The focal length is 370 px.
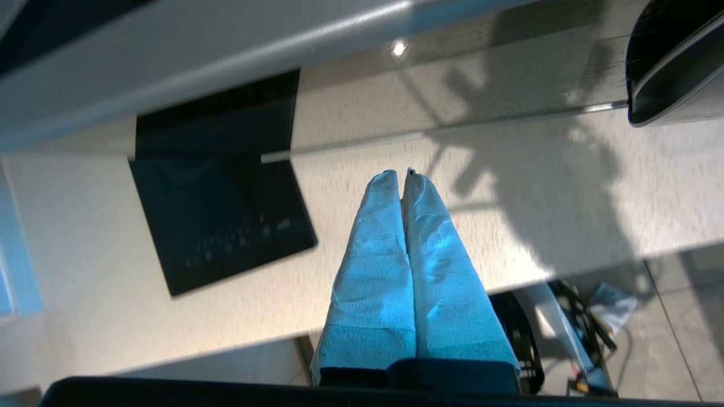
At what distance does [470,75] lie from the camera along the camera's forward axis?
1.137 feet

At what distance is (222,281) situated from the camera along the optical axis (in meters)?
0.528

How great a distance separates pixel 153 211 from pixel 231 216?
0.170 metres

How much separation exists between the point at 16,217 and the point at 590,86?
3.524 feet

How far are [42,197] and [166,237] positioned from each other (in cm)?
38.1

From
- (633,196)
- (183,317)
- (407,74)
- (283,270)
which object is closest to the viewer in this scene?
(633,196)

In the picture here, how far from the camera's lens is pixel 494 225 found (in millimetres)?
355

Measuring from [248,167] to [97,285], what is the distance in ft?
1.508

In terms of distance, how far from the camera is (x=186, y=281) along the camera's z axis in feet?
1.842

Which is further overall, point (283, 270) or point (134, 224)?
point (134, 224)

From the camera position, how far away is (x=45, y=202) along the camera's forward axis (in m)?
0.730

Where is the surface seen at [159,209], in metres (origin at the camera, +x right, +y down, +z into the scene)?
(-0.316, 0.011, 0.566)

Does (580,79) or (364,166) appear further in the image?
(364,166)

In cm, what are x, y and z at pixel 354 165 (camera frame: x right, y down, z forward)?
(-0.9, -4.2, 41.0)

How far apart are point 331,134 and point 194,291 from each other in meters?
0.342

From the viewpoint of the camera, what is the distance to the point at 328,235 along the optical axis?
1.431 feet

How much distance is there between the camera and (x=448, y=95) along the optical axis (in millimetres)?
358

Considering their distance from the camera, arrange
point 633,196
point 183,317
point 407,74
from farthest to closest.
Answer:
point 183,317
point 407,74
point 633,196

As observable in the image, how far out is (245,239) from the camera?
0.493m

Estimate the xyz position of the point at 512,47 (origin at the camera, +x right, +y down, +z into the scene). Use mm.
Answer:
(135, -140, 328)

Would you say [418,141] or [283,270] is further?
[283,270]

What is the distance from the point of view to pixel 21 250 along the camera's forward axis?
805 millimetres

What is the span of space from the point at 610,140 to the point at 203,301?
1.812 ft
